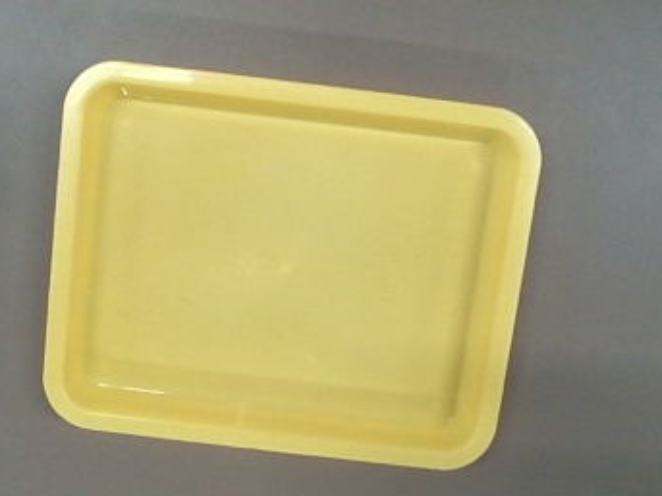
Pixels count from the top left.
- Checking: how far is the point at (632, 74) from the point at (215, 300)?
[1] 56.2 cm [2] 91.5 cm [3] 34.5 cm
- 3
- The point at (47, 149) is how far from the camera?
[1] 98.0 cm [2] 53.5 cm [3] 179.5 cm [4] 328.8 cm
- 2
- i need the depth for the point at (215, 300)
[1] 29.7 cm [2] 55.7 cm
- 2
